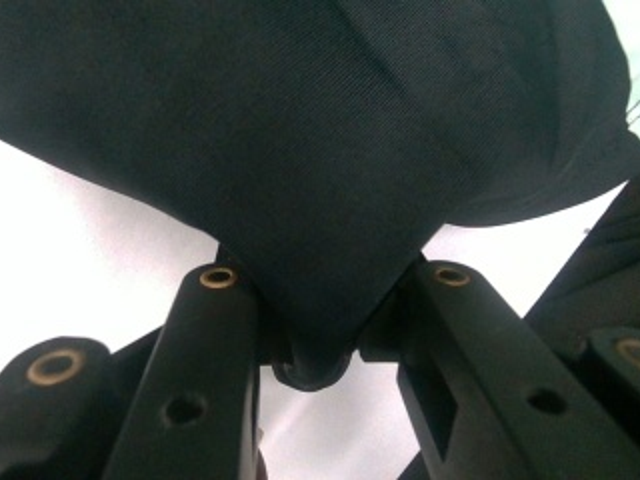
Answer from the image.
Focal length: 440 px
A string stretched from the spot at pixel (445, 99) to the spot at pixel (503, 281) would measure 6 centimetres.
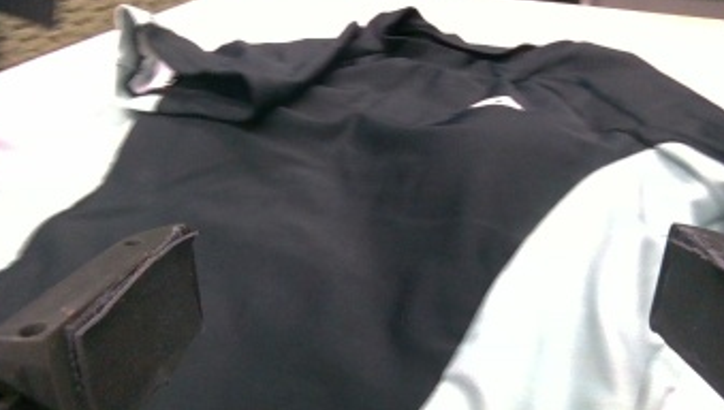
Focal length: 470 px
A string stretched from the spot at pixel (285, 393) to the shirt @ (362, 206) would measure 8 centimetres.
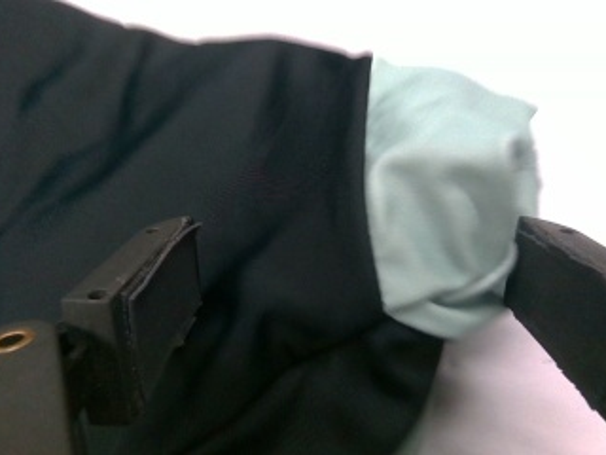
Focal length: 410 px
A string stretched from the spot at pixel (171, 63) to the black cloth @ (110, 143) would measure 5 centimetres.
